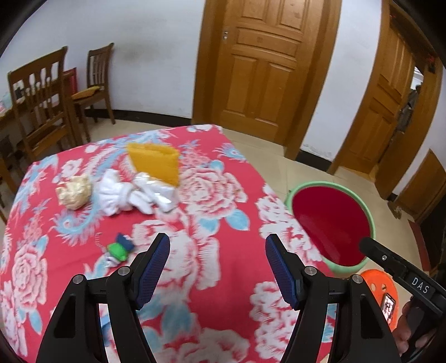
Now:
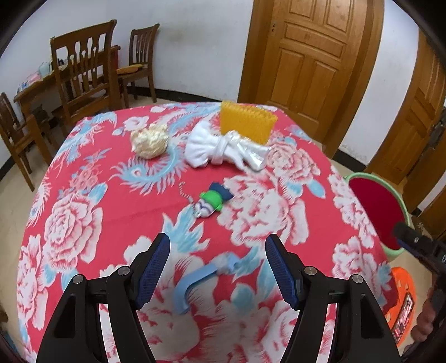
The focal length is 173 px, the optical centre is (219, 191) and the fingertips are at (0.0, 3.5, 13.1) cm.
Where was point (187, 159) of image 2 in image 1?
[102, 209]
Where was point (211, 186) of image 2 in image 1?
[117, 237]
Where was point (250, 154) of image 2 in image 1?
[157, 196]
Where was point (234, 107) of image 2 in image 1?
[137, 150]
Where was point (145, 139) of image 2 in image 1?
[65, 195]
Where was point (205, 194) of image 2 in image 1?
[111, 246]
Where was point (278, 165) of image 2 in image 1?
[193, 200]
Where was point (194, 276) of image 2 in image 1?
[104, 319]
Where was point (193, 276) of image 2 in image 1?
[105, 321]
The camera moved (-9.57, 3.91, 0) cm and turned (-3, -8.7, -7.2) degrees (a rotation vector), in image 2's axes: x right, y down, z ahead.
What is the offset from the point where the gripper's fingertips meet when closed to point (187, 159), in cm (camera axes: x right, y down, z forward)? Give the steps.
Same point in image 1: (102, 209)
Lens distortion: too large to triangulate
Estimated depth: about 23.7 cm
Right of the camera = (x - centre x) * depth / focal length = (187 - 219) * 23.7 / 173 = -4.4 cm
Down from the camera = (y - centre y) * depth / focal length = (159 - 191) * 23.7 / 173 = -4.4 cm
From the fingertips = (right, down, depth) - fingertips = (-4.4, -4.4, 23.7) - (0.0, 3.5, 13.1) = (-4.4, -7.9, 10.6) cm
Between the fingers? no
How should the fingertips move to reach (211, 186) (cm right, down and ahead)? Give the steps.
Same point in image 1: (117, 237)
Lens distortion: too large to triangulate
Estimated depth: about 20.3 cm
Right of the camera = (x - centre x) * depth / focal length = (211 - 219) * 20.3 / 173 = -0.9 cm
Down from the camera = (y - centre y) * depth / focal length = (186 - 191) * 20.3 / 173 = -0.6 cm
From the fingertips = (right, down, depth) - fingertips = (-0.9, -0.6, 20.3) - (0.0, 3.5, 13.1) = (-0.9, -4.1, 7.2) cm
Between the fingers? no
